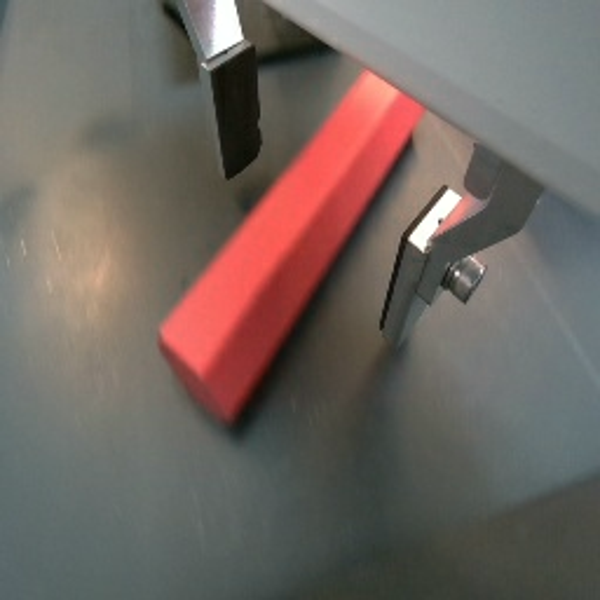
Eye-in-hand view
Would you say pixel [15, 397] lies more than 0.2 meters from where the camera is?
No
